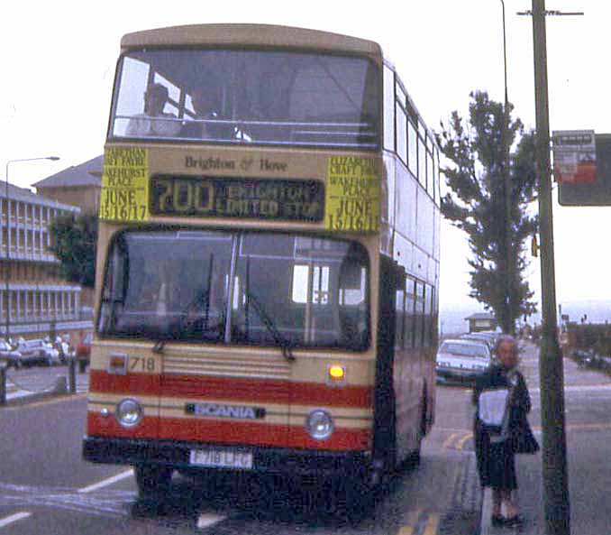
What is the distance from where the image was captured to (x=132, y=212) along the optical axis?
1270cm

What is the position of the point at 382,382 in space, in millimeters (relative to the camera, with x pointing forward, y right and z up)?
(13391, 732, -1096)

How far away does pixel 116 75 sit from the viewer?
13.1m

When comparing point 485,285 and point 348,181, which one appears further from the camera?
point 485,285

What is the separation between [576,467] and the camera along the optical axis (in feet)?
59.1

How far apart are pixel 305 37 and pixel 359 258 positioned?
7.07 ft

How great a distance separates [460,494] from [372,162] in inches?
196

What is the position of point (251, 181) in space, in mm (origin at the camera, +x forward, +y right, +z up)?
(12688, -483, 771)

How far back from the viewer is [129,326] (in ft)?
41.2

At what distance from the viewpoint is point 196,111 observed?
508 inches

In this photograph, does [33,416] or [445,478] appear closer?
[445,478]

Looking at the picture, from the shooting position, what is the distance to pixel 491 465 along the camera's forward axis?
482 inches

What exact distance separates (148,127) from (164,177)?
0.51 m

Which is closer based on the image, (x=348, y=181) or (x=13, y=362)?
(x=348, y=181)

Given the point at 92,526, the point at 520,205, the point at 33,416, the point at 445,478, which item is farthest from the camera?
the point at 520,205

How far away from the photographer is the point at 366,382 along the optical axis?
1231 cm

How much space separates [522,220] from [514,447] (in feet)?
203

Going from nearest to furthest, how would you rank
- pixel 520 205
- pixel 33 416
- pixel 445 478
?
1. pixel 445 478
2. pixel 33 416
3. pixel 520 205

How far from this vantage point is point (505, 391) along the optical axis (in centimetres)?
1212

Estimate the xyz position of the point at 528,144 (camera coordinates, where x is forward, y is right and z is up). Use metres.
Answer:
(72.44, 11.47, 6.30)

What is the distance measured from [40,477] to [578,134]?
783 cm

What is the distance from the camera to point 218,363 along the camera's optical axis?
40.6 ft

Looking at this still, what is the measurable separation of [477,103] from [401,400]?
6240 cm
